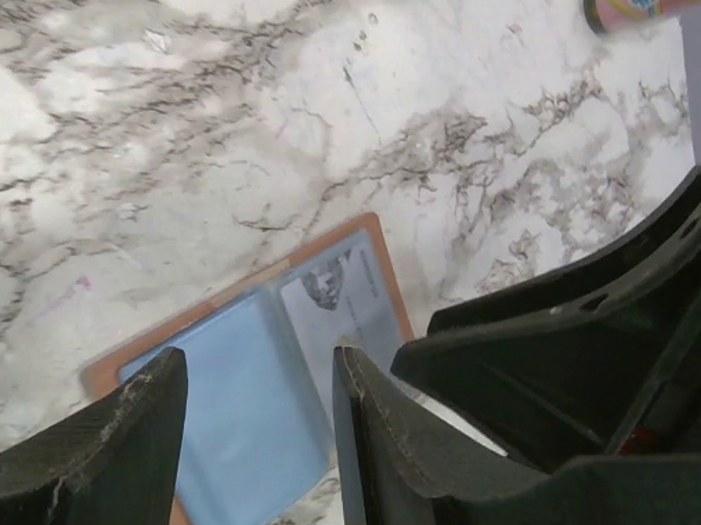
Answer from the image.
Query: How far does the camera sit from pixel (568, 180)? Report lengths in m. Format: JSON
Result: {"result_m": 0.432}
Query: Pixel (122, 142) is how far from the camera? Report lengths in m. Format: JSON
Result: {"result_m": 0.222}
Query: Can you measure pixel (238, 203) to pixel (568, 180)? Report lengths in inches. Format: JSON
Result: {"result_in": 10.5}
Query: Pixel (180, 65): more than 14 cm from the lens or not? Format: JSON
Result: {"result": true}
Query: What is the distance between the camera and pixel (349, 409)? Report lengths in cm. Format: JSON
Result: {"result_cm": 12.4}
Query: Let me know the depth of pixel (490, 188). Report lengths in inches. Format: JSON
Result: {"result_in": 14.7}
